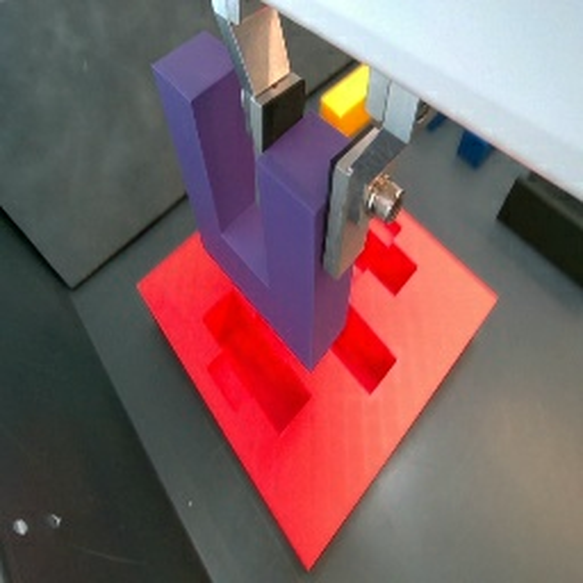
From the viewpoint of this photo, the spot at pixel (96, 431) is 28.0cm away.
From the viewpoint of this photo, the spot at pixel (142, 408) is 33.6cm away.
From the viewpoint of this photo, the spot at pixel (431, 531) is 28.5cm away.
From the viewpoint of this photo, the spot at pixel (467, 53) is 6.3cm away.
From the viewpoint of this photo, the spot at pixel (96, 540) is 21.2cm away.
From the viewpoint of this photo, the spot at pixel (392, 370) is 28.6cm away.
